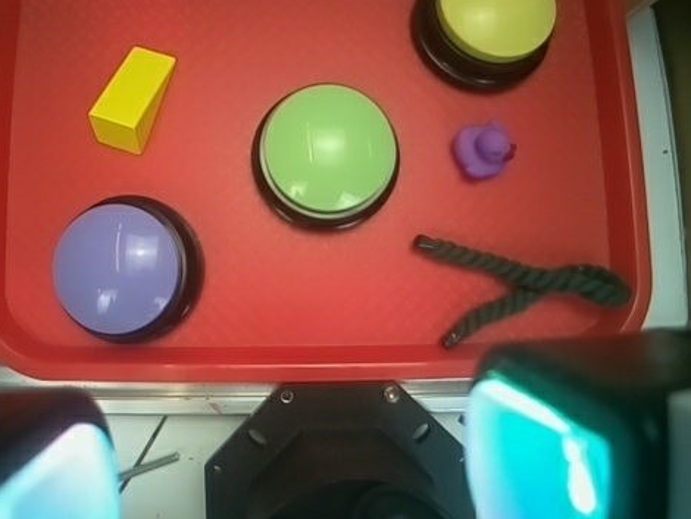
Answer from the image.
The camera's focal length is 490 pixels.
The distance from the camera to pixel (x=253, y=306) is 28.6 centimetres.
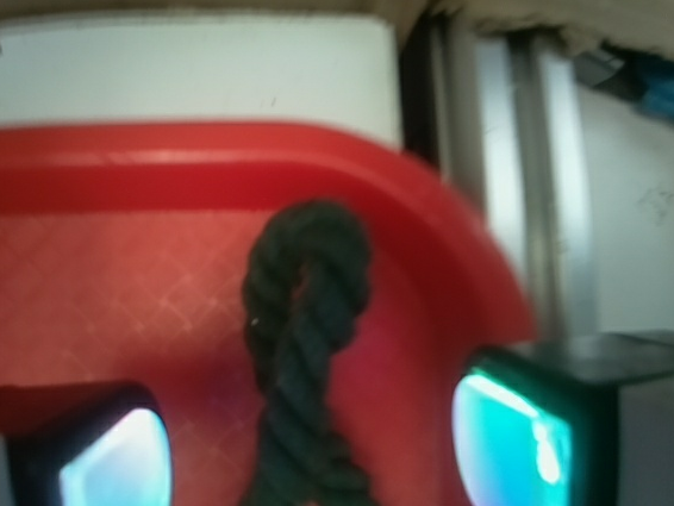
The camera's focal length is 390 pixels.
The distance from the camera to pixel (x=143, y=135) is 8.1 centimetres.
